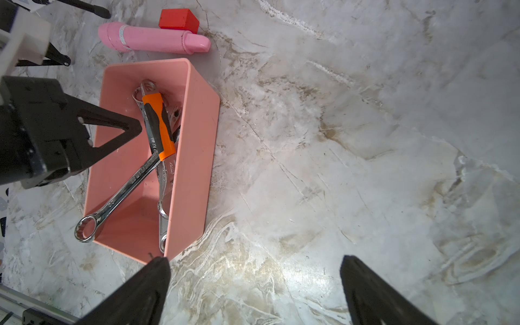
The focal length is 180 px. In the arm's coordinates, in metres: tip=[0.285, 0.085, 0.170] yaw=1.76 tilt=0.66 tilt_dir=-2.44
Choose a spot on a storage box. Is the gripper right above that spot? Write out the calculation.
Storage box: at (129, 235)
Going straight down, the gripper lands at: (299, 215)
Gap right in the image: about -0.242 m
Gap up in the image: about -0.035 m
Image right, in the arm's axes = (cos(yaw), sin(yaw)) = (cos(1.76), sin(1.76)) = (-0.188, 0.982)
Image up, in the arm's axes = (-sin(yaw), cos(yaw)) = (-0.982, -0.188)
Move = gap right * image right + gap up * image up = -0.242 * (-0.188, 0.982) + (-0.035) * (-0.982, -0.188) = (0.080, -0.231) m
Goal = tip + move = (0.285, 0.085) + (0.080, -0.231) = (0.365, -0.146) m
Length of the move = sqrt(0.080^2 + (-0.231)^2) = 0.244 m
Lined up (within 0.02 m)? 0.244 >= 0.02, so no
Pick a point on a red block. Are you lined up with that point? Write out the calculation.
Red block: at (176, 18)
Going straight down, the gripper lands at: (299, 215)
Gap right in the image: about -0.186 m
Gap up in the image: about 0.284 m
Image right, in the arm's axes = (cos(yaw), sin(yaw)) = (cos(1.76), sin(1.76)) = (-0.188, 0.982)
Image up, in the arm's axes = (-sin(yaw), cos(yaw)) = (-0.982, -0.188)
Move = gap right * image right + gap up * image up = -0.186 * (-0.188, 0.982) + 0.284 * (-0.982, -0.188) = (-0.244, -0.236) m
Goal = tip + move = (0.285, 0.085) + (-0.244, -0.236) = (0.041, -0.151) m
Length of the move = sqrt((-0.244)^2 + (-0.236)^2) = 0.339 m
Lined up (within 0.02 m)? 0.339 >= 0.02, so no
